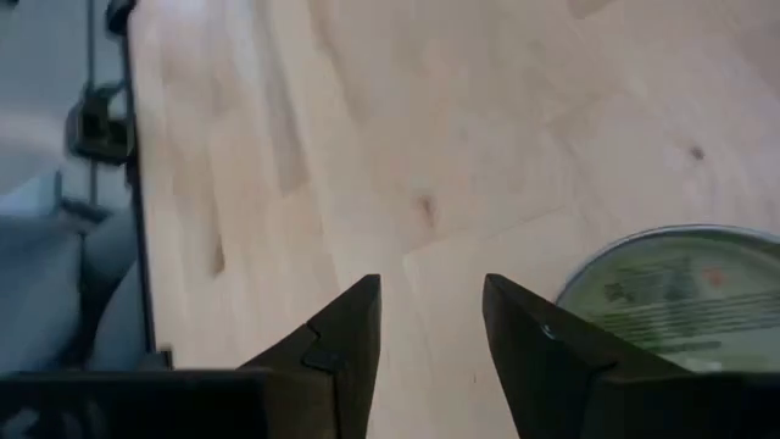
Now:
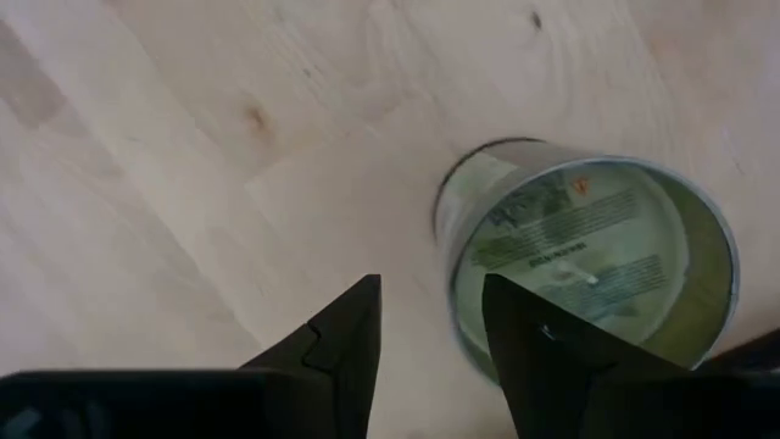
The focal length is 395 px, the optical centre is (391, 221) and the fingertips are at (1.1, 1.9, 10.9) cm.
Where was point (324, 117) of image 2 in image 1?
[483, 214]
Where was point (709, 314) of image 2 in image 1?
out of view
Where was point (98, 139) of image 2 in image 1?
[318, 209]
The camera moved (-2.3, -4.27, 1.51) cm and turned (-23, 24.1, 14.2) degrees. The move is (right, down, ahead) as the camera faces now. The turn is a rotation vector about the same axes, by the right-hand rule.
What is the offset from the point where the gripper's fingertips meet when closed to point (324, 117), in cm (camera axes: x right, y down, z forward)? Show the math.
Match in image 1: (483, 214)
Lens distortion: small
Corrected for the turn = (483, 214) rotated by (23, -24.1, -14.2) degrees = (288, 41)
Parallax in y = 41 - 117 = -76 px
Pixels from centre = 41 - 221 = -180 px
Depth = (focal length * move down - pixels from centre * move ahead) / parallax = (395 * (-4.27) - (-180) * 1.51) / (-76) = (-1686.65 - (-271.8)) / (-76) = -1414.85 / (-76) = 18.6 cm
Right of the camera = (x - centre x) * depth / focal length = (324 - 391) * 18.6 / 395 = -3.2 cm
Down from the camera = (y - centre y) * depth / focal length = (117 - 221) * 18.6 / 395 = -4.9 cm
From the fingertips = (right, down, depth) - fingertips = (-3.2, -4.9, 18.6) - (1.1, 1.9, 10.9) = (-4.3, -6.8, 7.7) cm
Would closing now pinch that exact spot? no
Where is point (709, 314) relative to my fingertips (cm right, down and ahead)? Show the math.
Match in image 1: out of view, so can't triangulate
Depth ≈ 11.6 cm
Right of the camera ≈ 9.5 cm
Down from the camera ≈ 2.7 cm
From the fingertips = (right, down, depth) - fingertips = (9.5, 2.7, 11.6) - (1.1, 1.9, 10.9) = (8.4, 0.8, 0.7) cm
Would closing now pinch that exact spot? no
